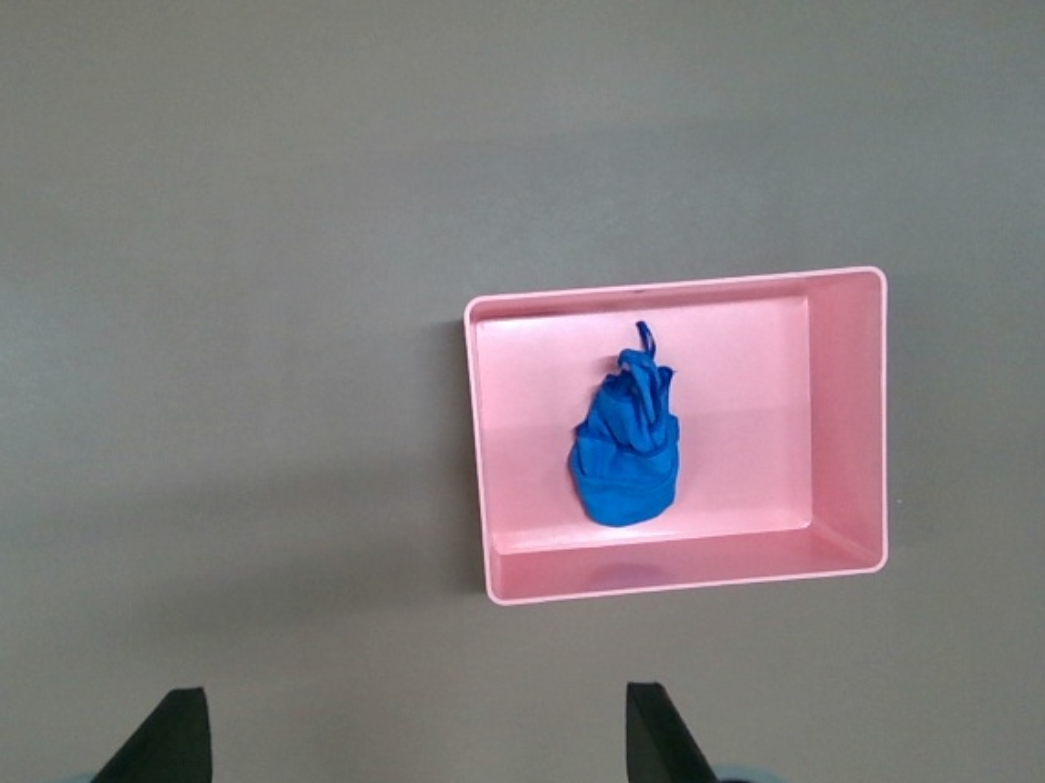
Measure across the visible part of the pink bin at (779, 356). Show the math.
Real size: about 33.4 cm
Opposite edges: (477, 451), (885, 420)
Apparent size = sqrt((885 - 477)^2 + (451 - 420)^2) = 409 px
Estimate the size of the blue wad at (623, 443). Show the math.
Real size: about 15.5 cm
Opposite edges: (623, 351), (623, 524)
Apparent size = 524 - 351 = 173 px
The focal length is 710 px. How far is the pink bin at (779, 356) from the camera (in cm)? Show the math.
Depth = focal length * real size / apparent size = 710 * 33.4 / 409 = 58.0 cm
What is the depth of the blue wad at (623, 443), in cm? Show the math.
Depth = focal length * real size / apparent size = 710 * 15.5 / 173 = 63.6 cm
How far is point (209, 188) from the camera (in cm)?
60.4
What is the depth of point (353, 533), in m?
0.648
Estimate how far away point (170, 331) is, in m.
0.620
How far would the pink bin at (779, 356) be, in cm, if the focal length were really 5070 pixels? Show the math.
Depth = focal length * real size / apparent size = 5070 * 33.4 / 409 = 414.0 cm
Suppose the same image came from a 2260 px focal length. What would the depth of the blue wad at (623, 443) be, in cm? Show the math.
Depth = focal length * real size / apparent size = 2260 * 15.5 / 173 = 202.5 cm
